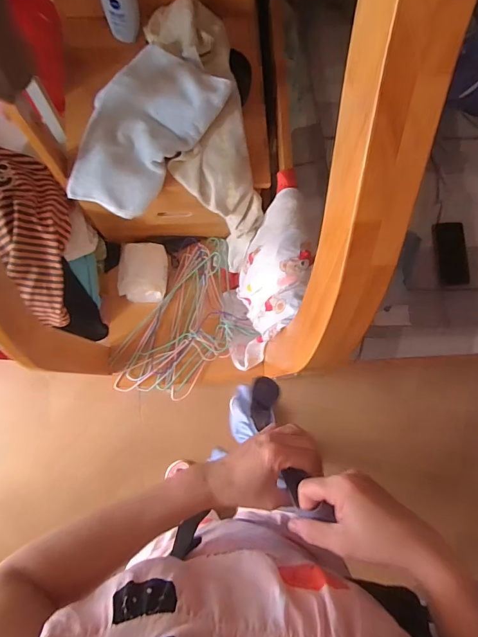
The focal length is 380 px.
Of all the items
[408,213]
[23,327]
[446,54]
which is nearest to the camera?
[446,54]

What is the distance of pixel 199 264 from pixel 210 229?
9.2cm

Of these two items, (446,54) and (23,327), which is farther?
(23,327)

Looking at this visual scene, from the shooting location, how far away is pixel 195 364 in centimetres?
96.7

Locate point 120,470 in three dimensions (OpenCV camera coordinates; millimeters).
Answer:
(-403, 517, 1245)

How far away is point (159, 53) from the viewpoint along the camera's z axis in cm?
74.1

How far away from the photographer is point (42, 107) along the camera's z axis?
77.4cm

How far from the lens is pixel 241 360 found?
984 millimetres

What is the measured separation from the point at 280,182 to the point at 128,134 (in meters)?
0.29

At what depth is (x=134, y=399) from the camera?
4.059ft

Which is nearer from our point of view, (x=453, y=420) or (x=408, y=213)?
(x=408, y=213)

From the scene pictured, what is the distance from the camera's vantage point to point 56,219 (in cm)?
79.2

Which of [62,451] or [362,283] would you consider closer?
[362,283]

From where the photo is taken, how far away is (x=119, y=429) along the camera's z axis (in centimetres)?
125.7

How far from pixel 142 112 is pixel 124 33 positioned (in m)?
0.21

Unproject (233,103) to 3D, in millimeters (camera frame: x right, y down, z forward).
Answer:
(-12, -396, 751)

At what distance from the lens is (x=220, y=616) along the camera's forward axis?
26.2 cm

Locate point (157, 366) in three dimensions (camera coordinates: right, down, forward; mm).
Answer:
(-209, 125, 957)

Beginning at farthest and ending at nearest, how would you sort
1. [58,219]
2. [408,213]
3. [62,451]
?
[62,451]
[58,219]
[408,213]

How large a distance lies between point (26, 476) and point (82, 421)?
0.824ft

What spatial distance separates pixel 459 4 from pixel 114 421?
1.26 meters

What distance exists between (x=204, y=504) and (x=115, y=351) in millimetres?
678

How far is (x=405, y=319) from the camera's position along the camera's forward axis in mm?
954
